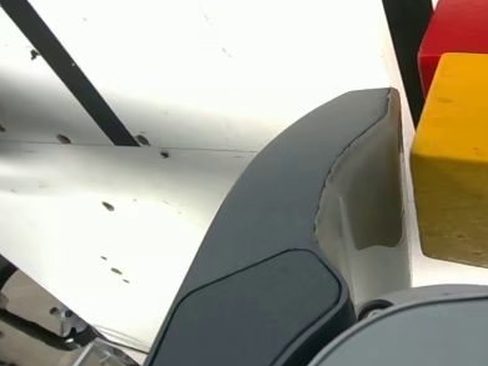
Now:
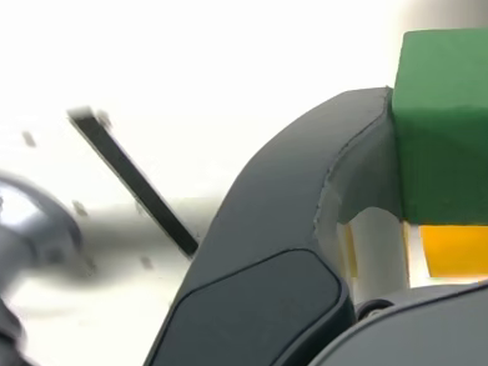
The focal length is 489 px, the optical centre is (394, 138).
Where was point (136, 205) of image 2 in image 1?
[31, 49]
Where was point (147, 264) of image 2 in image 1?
[66, 141]
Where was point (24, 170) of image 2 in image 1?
out of view
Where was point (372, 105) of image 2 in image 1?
moved
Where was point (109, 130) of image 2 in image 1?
out of view
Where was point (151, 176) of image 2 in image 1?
[39, 3]
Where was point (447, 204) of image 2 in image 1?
moved
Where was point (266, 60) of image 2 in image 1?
out of view
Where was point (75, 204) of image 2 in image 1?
out of view
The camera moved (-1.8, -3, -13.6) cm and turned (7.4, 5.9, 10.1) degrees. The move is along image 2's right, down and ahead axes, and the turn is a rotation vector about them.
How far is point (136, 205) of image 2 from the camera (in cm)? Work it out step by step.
In image 1: (31, 49)
Lens distortion: too large to triangulate
Depth ≈ 36.3 cm
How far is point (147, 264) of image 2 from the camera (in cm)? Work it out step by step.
In image 1: (66, 141)
Lens distortion: small
Without the rotation = (66, 141) rotated by (-7.4, -5.9, -10.1) degrees = (-7, 275)
Shift in x = -7 - 147 = -154 px
Pixels from centre = -7 - 394 = -401 px
Depth = (focal length · move right - pixels from centre · move ahead) / shift = (489 · (-1.8) - (-401) · (-13.6)) / (-154) = (-880.2 - 5453.6) / (-154) = -6333.8 / (-154) = 41.1 cm
